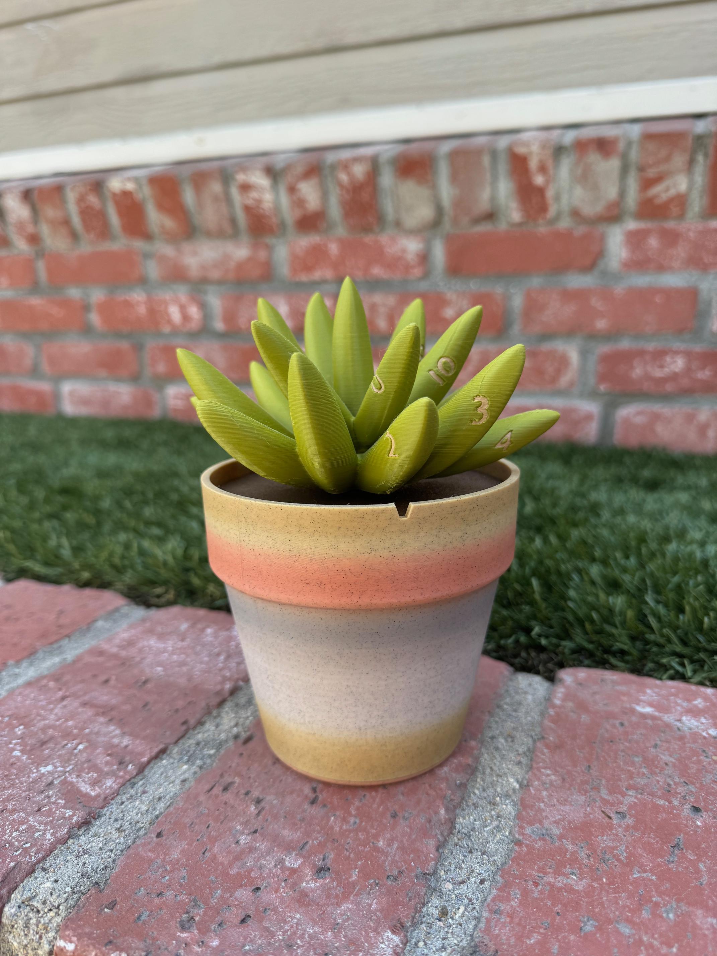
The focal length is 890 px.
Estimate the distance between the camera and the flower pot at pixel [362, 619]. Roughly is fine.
Roughly 8 inches from the viewpoint.

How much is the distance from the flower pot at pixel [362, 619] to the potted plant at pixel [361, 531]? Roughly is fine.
It comes to 1 inch.

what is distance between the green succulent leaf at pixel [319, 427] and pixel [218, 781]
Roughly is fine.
roughly 4 inches

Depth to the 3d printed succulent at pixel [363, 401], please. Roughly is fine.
Around 8 inches.

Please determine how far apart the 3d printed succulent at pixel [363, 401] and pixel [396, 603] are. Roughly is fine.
Around 2 inches, point to point.

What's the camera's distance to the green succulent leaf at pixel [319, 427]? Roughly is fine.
About 8 inches from the camera.

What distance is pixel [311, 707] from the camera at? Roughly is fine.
Somewhere near 9 inches.

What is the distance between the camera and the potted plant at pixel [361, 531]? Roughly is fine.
8 inches from the camera.

